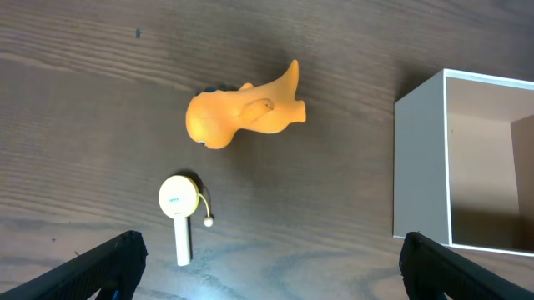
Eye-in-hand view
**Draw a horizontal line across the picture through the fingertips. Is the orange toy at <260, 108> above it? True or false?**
true

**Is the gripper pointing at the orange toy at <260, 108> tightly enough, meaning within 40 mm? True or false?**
true

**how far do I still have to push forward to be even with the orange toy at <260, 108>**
20.7 cm

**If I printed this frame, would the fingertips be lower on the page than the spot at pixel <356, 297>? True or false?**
false

